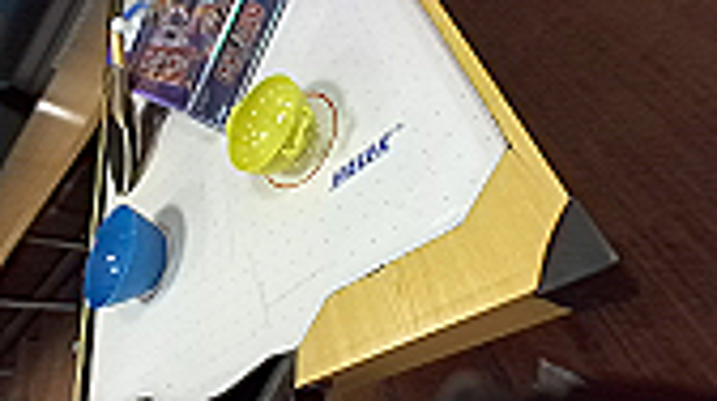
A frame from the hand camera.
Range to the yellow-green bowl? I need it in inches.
18.4
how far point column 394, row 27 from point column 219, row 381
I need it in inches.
16.9
